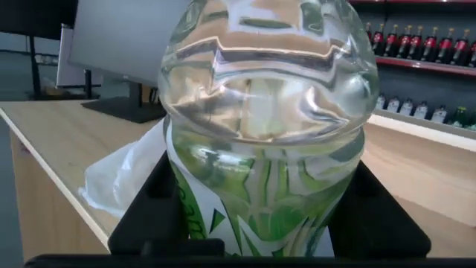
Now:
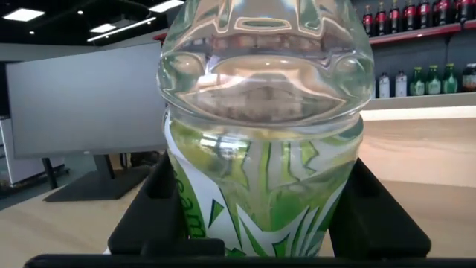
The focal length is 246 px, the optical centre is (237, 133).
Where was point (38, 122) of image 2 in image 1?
[94, 39]
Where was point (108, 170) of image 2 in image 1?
[138, 99]
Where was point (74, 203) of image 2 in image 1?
[104, 115]
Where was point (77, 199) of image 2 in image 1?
[107, 113]
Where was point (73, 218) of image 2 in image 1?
[101, 125]
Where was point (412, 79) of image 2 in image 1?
[452, 117]
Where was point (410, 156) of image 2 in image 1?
[398, 171]
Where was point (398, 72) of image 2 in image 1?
[440, 106]
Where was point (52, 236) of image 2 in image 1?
[83, 131]
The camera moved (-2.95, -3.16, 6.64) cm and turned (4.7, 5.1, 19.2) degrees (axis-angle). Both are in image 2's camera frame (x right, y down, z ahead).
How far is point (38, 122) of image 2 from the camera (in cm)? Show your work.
Match in image 1: (94, 39)
Lens distortion: small
Corrected for the turn = (94, 39) rotated by (-4.7, -5.1, -19.2) degrees = (45, 114)
Disparity in y = 114 - 122 = -8 px, too small to triangulate
Estimated depth: about 68.6 cm
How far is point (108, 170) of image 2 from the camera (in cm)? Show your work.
Match in image 1: (138, 99)
Lens distortion: small
Corrected for the turn = (138, 99) rotated by (-4.7, -5.1, -19.2) degrees = (110, 157)
Disparity in y = 157 - 170 = -13 px
Pixels from centre = 157 - 133 = 24 px
Depth = (focal length * move down - pixels from centre * move ahead) / disparity = (246 * (-3.16) - 24 * 6.64) / (-13) = (-777.36 - 159.36) / (-13) = -936.72 / (-13) = 72.1 cm
